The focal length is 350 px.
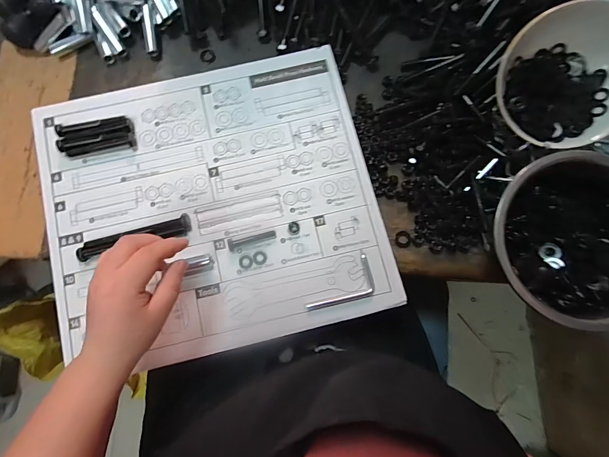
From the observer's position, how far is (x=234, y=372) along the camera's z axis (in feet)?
1.344

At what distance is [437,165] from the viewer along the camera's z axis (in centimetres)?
41.9

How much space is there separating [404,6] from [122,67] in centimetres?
38.0

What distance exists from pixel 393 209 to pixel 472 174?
0.099m

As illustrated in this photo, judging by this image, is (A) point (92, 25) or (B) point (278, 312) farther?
(A) point (92, 25)

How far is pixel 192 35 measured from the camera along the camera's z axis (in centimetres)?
44.3

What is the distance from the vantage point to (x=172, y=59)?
17.58 inches

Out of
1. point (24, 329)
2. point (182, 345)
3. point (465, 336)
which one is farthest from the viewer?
point (465, 336)

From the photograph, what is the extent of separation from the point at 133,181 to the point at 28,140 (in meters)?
0.156

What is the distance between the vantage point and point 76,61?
44.9 centimetres

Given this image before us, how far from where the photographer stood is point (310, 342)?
0.447 meters

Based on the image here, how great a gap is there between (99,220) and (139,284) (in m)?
0.174

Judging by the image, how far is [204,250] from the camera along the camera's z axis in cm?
39.5

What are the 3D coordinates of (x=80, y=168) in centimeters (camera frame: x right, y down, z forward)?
(-27.0, -7.2, 40.8)

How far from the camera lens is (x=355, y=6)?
0.441m

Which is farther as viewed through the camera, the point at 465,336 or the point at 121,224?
the point at 465,336

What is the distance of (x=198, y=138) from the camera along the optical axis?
16.54 inches

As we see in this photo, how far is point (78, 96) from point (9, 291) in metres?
0.964

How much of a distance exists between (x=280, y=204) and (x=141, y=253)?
0.172 metres

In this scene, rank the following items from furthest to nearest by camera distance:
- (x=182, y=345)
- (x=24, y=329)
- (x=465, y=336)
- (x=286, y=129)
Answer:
(x=465, y=336) > (x=24, y=329) > (x=286, y=129) > (x=182, y=345)

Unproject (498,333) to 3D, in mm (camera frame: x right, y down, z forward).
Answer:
(617, 334, 1118)

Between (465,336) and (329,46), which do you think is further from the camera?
(465,336)

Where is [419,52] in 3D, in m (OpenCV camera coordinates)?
(0.150, -0.231, 0.457)
